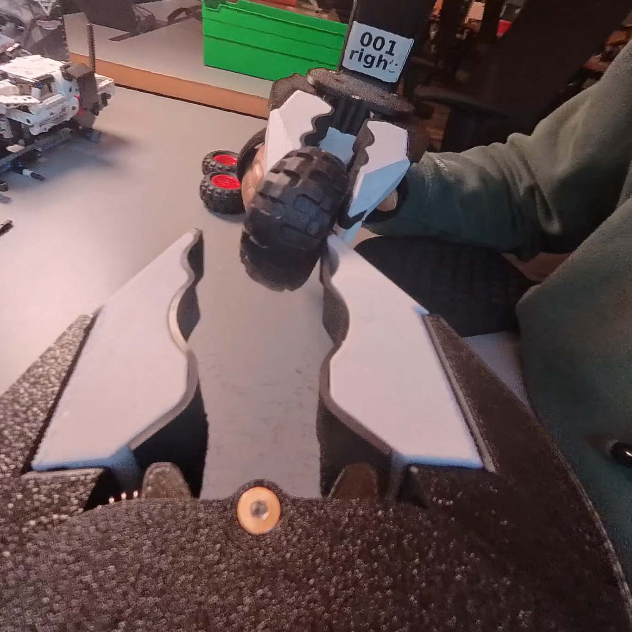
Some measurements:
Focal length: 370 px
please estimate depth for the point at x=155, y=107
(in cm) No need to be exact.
53 cm
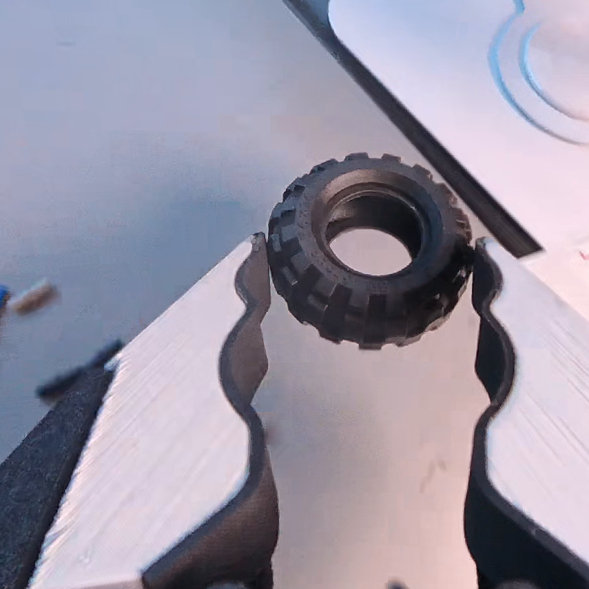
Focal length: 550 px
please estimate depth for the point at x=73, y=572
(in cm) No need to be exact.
7 cm
